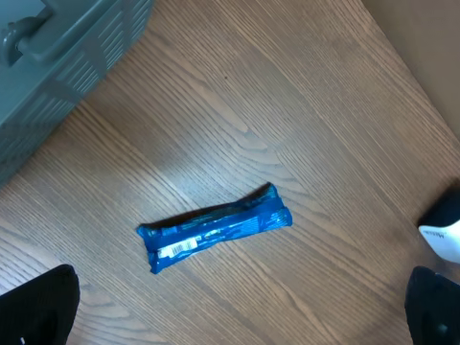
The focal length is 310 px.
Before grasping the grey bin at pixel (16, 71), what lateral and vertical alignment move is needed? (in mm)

116mm to the left, 49mm up.

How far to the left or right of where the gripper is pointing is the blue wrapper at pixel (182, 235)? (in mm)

68mm to the left.

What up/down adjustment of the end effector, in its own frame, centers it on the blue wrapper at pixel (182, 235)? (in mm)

161mm down.

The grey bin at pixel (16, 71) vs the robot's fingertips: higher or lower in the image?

Higher.

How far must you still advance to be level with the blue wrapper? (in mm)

Roughly 235mm.

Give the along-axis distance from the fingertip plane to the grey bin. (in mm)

Roughly 98mm.

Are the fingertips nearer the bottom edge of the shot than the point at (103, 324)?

No.

